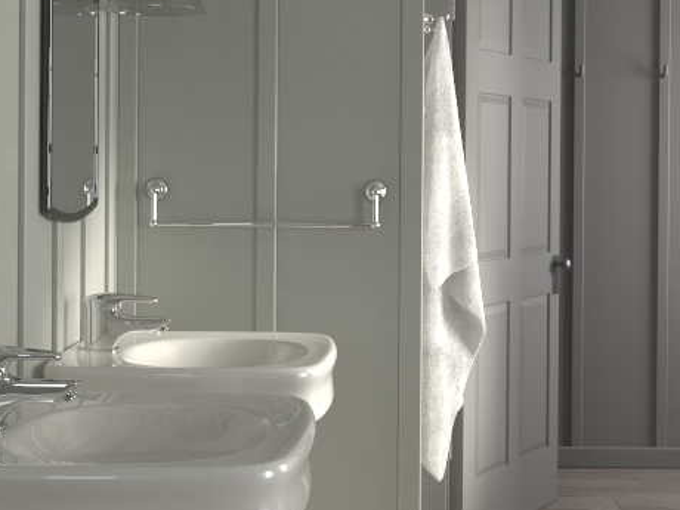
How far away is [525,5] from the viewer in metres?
4.67

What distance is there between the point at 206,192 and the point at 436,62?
0.68 metres

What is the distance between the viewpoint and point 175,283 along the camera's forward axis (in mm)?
3294

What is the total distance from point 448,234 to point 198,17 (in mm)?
838

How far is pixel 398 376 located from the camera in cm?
329

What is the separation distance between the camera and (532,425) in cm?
485

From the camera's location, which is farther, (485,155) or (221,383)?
(485,155)

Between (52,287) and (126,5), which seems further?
(126,5)

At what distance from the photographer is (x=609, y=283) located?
5579 mm

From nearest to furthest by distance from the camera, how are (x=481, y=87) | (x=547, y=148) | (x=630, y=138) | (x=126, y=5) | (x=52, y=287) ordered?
(x=52, y=287) → (x=126, y=5) → (x=481, y=87) → (x=547, y=148) → (x=630, y=138)

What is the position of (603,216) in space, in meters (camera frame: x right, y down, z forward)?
(1.13, -0.16, 5.56)

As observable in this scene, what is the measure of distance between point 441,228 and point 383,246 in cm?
16

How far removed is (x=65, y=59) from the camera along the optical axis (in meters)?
2.65

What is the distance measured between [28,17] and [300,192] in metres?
1.03

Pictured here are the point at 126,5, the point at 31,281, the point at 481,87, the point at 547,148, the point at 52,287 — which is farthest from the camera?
the point at 547,148

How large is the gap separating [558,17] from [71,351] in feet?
9.24

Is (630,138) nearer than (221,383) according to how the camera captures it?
No

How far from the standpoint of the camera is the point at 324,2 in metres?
3.23

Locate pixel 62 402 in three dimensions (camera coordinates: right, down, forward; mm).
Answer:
(-405, 215, 1951)

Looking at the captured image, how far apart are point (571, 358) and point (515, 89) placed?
1.47m

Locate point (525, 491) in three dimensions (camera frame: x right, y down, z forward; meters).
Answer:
(0.68, 0.86, 4.81)

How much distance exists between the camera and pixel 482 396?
176 inches

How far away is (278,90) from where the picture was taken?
3252mm
